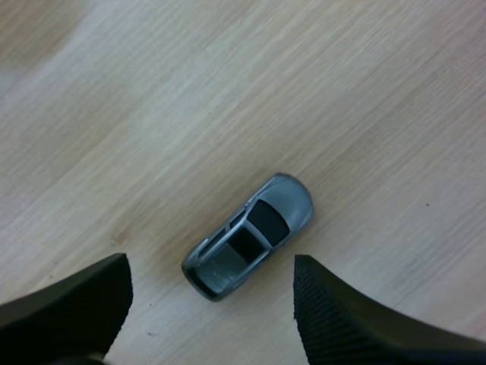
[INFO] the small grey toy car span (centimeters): 6.5
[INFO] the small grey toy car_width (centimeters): 2.3
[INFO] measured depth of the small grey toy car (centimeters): 12.3
